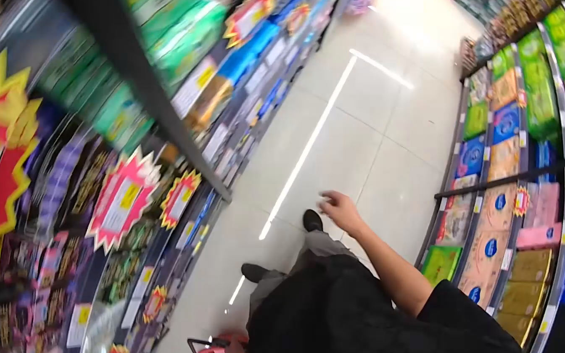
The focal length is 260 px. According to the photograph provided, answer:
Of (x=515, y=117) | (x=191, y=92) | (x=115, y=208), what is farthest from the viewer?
(x=515, y=117)

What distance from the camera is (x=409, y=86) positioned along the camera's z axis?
1.679 metres

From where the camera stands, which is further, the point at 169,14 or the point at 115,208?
the point at 115,208

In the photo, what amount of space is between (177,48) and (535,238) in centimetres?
131.0

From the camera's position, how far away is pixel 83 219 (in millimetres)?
244

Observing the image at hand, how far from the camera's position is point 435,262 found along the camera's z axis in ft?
4.028

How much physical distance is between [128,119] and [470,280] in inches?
55.43

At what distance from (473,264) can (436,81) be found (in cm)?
141.3

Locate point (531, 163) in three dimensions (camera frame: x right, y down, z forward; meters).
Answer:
(1.260, -0.063, 0.856)

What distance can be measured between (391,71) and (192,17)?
5.926ft

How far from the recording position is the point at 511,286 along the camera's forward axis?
2.238ft

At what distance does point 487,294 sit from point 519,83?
1252 millimetres

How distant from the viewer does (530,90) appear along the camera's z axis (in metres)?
0.897

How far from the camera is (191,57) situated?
283mm

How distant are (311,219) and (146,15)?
1.261m

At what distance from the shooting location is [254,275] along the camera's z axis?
1.304 metres

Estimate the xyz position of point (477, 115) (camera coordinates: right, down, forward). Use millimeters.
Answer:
(1350, -426, 1398)

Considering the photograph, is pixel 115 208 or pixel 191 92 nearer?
pixel 115 208

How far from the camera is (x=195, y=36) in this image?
26.2cm

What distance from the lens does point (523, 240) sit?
2.401ft

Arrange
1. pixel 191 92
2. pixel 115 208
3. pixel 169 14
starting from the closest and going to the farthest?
pixel 169 14
pixel 115 208
pixel 191 92

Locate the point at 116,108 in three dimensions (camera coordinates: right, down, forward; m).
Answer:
(-0.175, -0.070, 0.226)

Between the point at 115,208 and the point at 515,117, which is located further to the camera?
the point at 515,117
